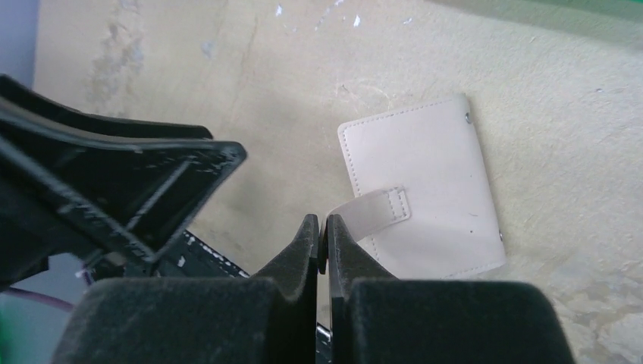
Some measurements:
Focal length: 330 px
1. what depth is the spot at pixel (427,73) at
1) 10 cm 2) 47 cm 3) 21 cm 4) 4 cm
3)
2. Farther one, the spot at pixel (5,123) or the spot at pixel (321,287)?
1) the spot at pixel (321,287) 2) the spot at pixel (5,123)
2)
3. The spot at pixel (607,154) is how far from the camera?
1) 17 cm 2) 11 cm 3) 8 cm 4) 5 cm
1)
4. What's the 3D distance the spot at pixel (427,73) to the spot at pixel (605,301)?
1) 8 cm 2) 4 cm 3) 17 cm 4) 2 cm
3)
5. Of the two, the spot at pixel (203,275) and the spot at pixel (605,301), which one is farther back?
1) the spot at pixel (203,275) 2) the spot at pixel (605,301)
1)
